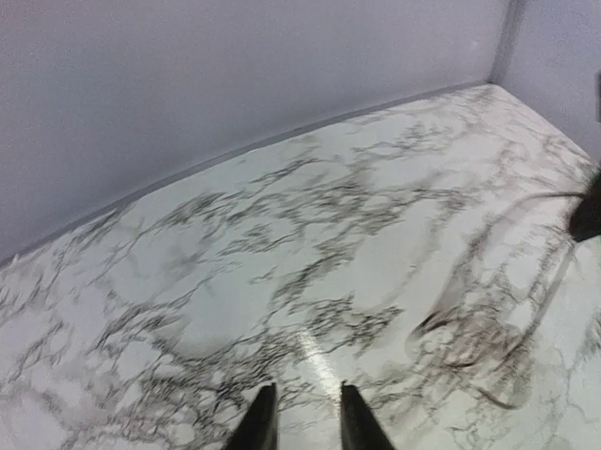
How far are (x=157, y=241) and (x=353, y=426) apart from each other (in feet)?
1.255

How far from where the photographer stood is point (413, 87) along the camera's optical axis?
22.84 inches

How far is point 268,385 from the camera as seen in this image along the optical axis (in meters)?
0.280

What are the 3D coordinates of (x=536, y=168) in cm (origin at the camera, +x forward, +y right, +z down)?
(44.0, 40.0, -9.9)

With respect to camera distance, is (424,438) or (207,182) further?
(207,182)

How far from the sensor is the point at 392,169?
447 millimetres

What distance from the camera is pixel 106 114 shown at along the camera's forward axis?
36.4 cm

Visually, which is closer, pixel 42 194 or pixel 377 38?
pixel 42 194

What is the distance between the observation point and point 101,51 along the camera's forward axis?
303 mm

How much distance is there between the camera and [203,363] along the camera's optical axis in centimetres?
29.5

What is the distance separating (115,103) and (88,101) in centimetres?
3.9

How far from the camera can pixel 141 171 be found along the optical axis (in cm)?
45.6

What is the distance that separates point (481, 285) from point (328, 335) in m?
0.185

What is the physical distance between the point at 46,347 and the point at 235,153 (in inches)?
15.58

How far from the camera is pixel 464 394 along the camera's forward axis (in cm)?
25.5

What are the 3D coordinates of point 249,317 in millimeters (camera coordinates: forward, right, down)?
(325, -54, 96)

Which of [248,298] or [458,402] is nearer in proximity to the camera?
[458,402]
